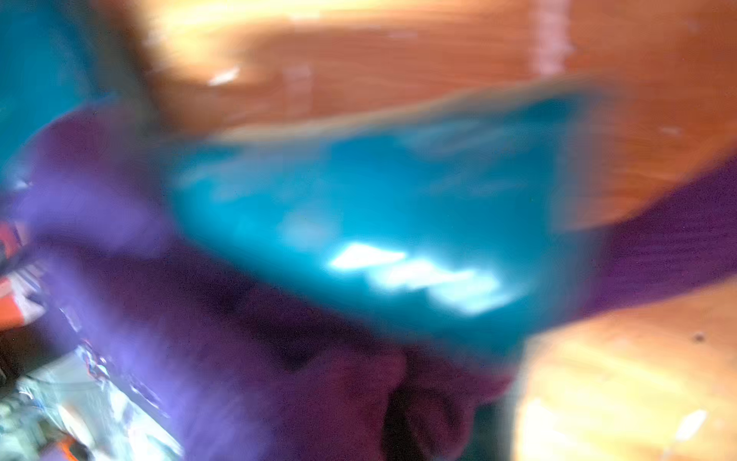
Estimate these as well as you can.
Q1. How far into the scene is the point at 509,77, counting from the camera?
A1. about 10 cm

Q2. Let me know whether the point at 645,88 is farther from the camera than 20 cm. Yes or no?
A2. no

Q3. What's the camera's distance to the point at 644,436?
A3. about 10 cm

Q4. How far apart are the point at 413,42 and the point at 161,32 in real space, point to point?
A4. about 17 cm

